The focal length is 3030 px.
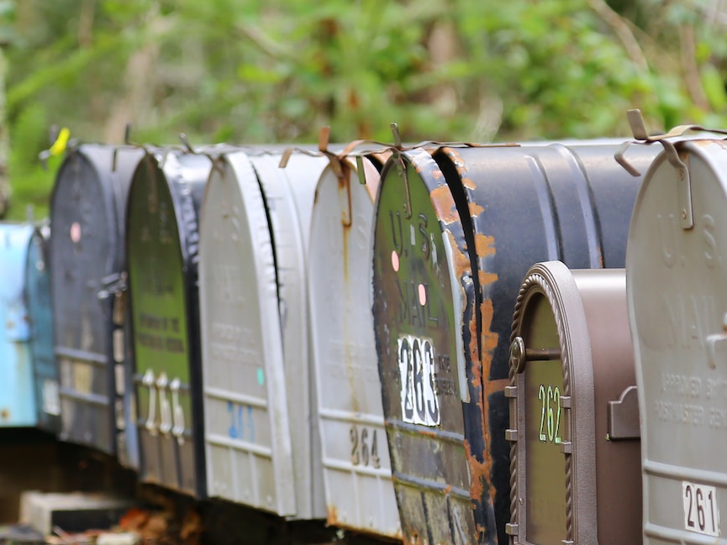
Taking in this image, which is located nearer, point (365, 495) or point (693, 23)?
point (365, 495)

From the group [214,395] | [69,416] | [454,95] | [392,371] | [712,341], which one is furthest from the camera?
[454,95]

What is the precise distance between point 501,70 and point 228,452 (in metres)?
6.85

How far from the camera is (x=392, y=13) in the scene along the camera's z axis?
12408mm

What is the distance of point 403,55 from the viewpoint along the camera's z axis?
12.4 m

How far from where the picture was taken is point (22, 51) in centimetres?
1640

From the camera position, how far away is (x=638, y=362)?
3.68 m

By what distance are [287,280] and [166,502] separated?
2341mm

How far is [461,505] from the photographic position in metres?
4.37

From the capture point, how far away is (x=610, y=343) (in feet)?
12.6

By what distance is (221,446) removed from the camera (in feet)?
19.6

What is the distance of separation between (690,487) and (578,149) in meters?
1.40

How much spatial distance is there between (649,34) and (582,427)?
1133 cm

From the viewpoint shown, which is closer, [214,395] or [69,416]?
[214,395]

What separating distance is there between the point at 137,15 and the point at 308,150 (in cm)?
671

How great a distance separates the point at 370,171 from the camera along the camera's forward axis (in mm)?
4864

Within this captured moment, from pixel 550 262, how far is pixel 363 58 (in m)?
8.31

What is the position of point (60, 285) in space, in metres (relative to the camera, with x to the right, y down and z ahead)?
(-0.76, 0.03, 7.63)

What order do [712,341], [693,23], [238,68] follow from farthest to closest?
[238,68]
[693,23]
[712,341]

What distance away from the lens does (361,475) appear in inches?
204

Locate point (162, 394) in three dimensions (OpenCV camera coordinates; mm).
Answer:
(-430, 261, 6501)

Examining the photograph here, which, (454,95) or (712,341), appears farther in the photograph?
(454,95)

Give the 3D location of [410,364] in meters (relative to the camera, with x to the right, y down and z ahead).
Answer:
(0.07, 0.14, 4.61)
